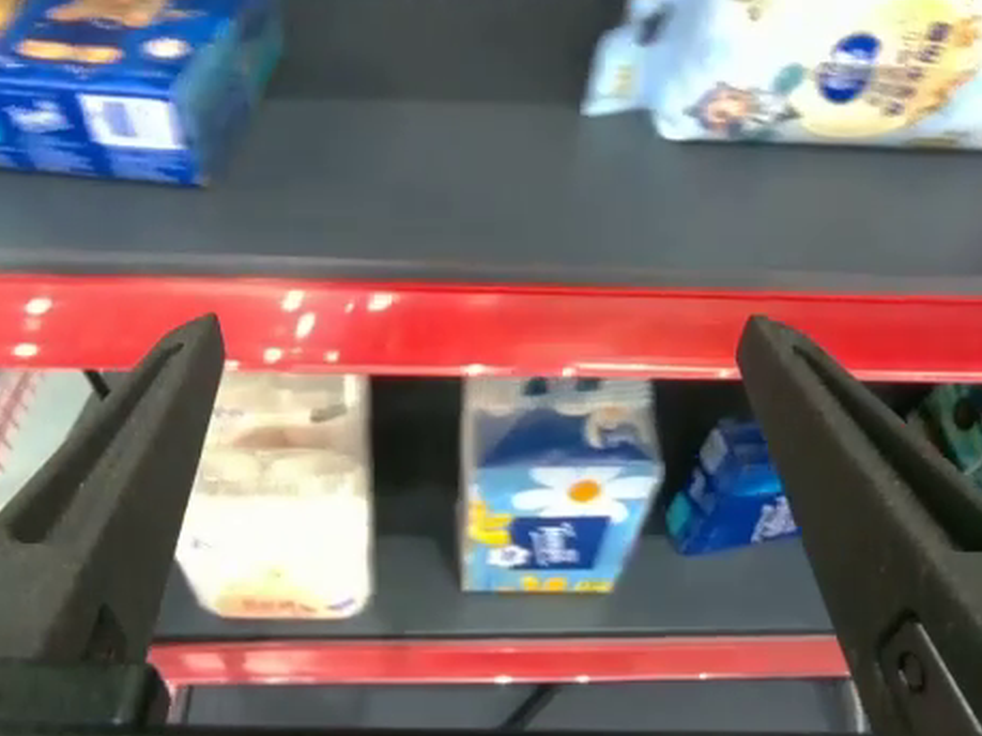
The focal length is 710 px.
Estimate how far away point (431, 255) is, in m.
0.308
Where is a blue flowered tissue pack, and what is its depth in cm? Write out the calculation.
Position in the image: (561, 441)
Endpoints: (465, 485), (657, 485)
Apparent size = 657 - 465 = 192 px
Real size ≈ 14.0 cm
Distance = focal length * real size / apparent size = 710 * 14.0 / 192 = 51.8 cm
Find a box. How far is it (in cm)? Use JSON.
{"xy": [71, 75], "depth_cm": 30.7}
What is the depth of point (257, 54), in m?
0.390
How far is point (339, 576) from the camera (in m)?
0.581
